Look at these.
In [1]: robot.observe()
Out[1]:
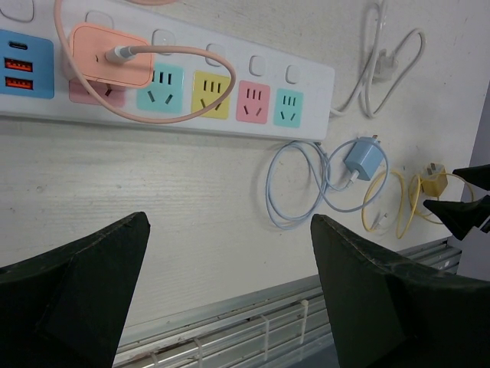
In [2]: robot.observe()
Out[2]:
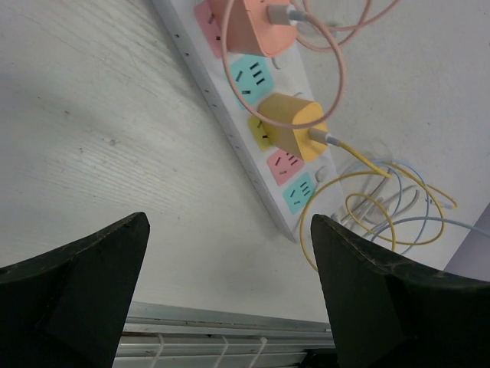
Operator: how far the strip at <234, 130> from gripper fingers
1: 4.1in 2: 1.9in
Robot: 1
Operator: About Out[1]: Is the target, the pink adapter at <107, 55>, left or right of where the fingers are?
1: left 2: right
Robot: 1
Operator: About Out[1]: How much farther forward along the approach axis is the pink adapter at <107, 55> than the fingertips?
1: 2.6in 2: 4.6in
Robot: 1
